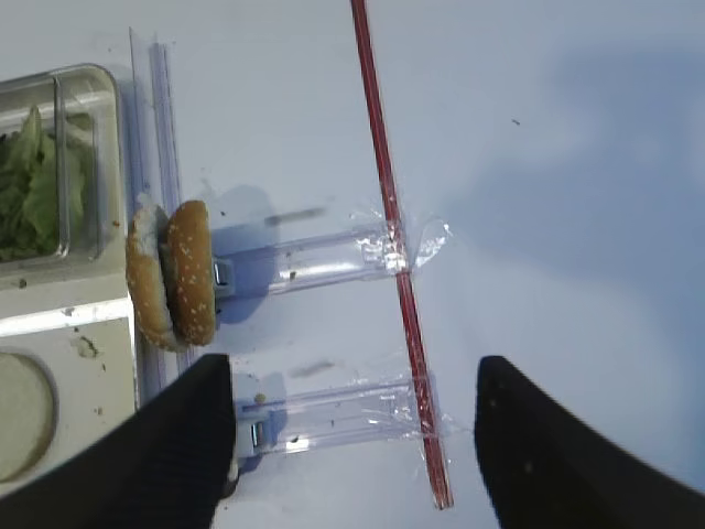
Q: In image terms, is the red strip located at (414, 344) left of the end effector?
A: no
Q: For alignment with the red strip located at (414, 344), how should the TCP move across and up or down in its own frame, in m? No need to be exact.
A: 0.04 m to the right / 0.13 m down.
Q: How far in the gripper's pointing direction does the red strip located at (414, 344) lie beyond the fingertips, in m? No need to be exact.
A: About 0.22 m.
